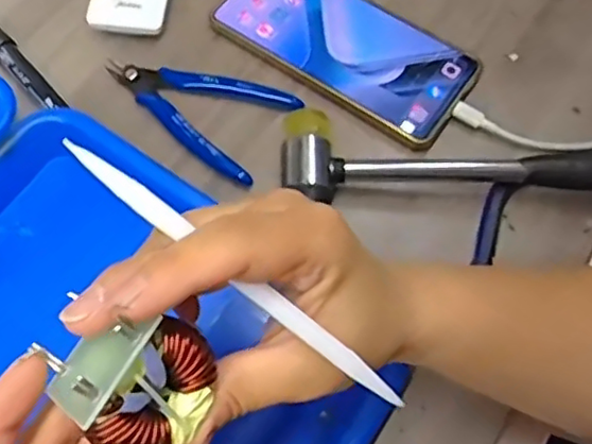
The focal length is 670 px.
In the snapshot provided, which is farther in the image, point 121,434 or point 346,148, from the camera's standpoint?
point 346,148

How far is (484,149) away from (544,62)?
0.08 m

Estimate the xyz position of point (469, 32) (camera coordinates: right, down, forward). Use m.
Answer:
(0.110, -0.124, 0.443)

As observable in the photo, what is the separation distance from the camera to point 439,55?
1.403ft

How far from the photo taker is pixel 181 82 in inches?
16.11

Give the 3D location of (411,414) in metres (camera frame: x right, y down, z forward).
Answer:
(0.056, 0.096, 0.348)

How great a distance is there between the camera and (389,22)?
1.438 feet

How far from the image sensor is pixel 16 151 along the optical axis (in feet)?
1.17

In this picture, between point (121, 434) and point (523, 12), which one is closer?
point (121, 434)

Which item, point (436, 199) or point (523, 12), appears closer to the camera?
point (436, 199)

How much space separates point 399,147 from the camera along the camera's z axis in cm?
41.1

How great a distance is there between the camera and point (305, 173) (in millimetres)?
369

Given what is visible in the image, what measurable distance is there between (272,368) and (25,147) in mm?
217

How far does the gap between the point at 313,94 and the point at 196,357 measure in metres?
0.26

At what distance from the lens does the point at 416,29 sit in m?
0.44

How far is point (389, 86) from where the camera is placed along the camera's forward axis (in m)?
0.42

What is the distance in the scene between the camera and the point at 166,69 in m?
0.41

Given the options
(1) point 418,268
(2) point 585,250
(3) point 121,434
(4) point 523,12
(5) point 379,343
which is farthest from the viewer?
(4) point 523,12

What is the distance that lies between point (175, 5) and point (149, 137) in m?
0.10

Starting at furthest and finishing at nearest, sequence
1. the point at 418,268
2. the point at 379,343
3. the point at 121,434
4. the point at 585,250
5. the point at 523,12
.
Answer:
the point at 523,12
the point at 585,250
the point at 418,268
the point at 379,343
the point at 121,434

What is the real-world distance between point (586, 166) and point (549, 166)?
0.068 feet

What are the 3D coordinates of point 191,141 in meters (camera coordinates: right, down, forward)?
(-0.063, -0.048, 0.390)

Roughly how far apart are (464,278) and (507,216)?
0.12m
